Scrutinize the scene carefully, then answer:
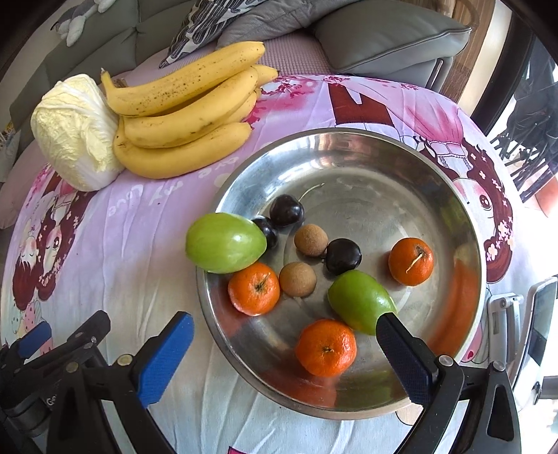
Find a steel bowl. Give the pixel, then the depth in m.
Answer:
(350,147), 0.193 m

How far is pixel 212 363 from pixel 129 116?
0.844 ft

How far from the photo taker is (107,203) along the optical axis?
22.2cm

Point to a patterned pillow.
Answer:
(215, 21)

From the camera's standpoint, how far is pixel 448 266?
0.495 ft

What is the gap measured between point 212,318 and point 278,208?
9.8cm

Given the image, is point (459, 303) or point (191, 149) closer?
point (459, 303)

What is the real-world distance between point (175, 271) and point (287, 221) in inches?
4.25

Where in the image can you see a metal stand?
(501, 330)

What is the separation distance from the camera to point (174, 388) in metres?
0.130

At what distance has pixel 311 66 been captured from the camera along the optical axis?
339mm

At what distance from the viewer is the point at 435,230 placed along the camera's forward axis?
0.168m

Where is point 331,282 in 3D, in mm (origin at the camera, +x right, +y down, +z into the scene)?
(41, 42, 163)

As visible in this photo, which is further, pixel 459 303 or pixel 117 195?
pixel 117 195

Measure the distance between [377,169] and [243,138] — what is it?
0.480ft

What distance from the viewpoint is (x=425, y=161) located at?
0.168 metres

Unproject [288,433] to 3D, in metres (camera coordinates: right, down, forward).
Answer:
(0.006, 0.153, 0.110)

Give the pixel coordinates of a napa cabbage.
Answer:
[76, 134]

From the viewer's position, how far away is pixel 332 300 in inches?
5.48

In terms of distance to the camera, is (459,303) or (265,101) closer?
(459,303)

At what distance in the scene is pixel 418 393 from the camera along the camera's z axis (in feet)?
0.168
